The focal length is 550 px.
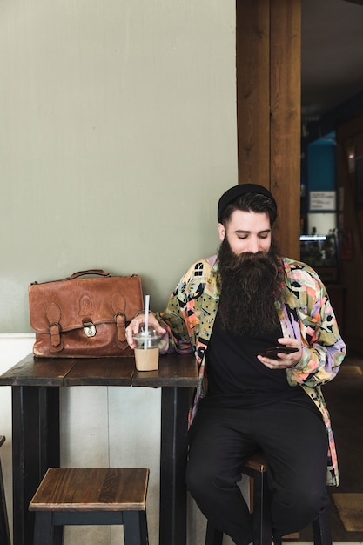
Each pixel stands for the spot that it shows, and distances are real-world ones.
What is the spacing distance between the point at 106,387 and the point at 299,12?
6.55 feet

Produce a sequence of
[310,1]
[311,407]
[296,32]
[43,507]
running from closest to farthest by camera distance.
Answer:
[43,507] < [311,407] < [296,32] < [310,1]

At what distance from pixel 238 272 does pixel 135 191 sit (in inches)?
22.0

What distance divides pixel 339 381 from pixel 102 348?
360cm

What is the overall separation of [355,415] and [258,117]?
2.58 metres

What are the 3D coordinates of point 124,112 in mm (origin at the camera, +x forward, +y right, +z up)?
(2227, -234, 649)

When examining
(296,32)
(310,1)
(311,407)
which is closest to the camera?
(311,407)

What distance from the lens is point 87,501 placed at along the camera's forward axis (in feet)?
5.00

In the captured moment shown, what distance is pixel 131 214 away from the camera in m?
2.26

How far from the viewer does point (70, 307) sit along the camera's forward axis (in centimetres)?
208

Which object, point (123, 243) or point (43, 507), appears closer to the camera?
point (43, 507)

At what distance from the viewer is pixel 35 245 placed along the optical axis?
89.4 inches

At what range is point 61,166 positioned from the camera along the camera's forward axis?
7.37 ft

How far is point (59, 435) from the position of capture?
7.30 ft

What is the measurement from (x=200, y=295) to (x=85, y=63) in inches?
41.3

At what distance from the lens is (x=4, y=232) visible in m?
2.27

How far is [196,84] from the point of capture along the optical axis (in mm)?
2221

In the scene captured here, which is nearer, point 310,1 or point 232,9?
point 232,9

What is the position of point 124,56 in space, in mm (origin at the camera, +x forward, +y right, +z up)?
(2219, -233, 876)

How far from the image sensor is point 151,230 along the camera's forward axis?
7.42ft

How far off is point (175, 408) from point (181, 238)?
73cm

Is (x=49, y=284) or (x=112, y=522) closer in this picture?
(x=112, y=522)

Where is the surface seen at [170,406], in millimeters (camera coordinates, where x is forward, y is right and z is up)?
(1848, -38, -451)
